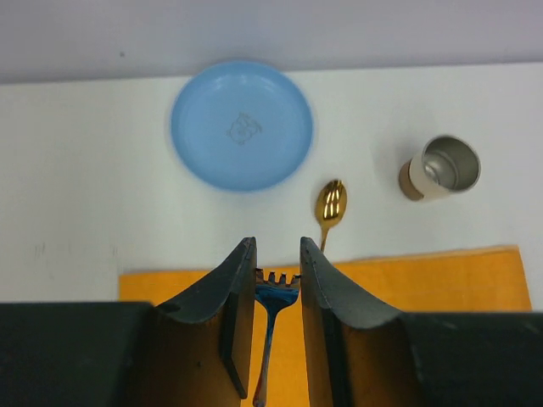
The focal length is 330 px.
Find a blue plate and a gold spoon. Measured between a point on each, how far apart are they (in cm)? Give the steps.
Blue plate: pixel (242, 122), depth ≈ 48.6 cm
Gold spoon: pixel (331, 207), depth ≈ 44.6 cm
Offset across the image ≈ 17.5 cm
Depth offset = 48.6 - 44.6 = 4.0 cm
Total distance = √(offset across the image² + depth offset²) = √(17.5² + 4.0²) = 18.0 cm
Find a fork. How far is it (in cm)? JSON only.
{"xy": [283, 294], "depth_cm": 15.5}
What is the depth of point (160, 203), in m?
0.452
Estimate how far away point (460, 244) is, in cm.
47.5
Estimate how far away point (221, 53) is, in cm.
47.4
